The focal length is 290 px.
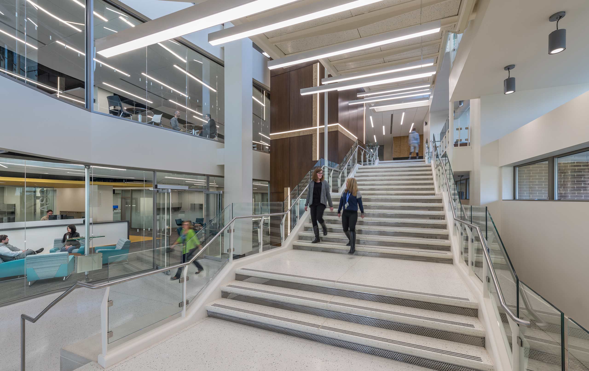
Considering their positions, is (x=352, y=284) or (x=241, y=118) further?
(x=241, y=118)

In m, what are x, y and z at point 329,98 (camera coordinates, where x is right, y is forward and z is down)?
(1.34, 10.95, -3.34)

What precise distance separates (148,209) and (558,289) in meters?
9.81

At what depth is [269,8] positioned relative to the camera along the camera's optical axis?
3.39 metres

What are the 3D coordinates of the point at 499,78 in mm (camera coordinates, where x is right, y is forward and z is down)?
(4794, 6680, -2506)

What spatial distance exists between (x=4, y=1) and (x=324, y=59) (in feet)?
24.7

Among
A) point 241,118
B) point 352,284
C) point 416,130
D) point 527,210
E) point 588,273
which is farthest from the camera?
point 416,130

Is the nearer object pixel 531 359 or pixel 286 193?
pixel 531 359

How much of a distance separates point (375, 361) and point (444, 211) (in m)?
4.30

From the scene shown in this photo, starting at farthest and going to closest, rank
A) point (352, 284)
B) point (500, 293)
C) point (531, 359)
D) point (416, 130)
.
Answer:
point (416, 130) > point (352, 284) > point (500, 293) > point (531, 359)

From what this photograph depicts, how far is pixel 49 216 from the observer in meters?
6.39

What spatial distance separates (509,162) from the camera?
7.40 meters

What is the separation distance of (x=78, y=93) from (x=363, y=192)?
748 cm

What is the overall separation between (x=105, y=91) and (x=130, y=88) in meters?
0.87

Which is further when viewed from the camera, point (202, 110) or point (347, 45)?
point (202, 110)

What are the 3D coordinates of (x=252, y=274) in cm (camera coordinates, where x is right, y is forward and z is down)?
(-65, 439, 136)

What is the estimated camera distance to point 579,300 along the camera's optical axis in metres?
4.91

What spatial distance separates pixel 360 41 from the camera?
5.47 meters

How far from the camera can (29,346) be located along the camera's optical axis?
13.1ft

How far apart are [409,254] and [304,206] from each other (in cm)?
269

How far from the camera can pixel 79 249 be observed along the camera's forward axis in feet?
22.7

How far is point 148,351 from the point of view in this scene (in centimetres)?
303

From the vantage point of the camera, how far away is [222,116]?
35.6ft
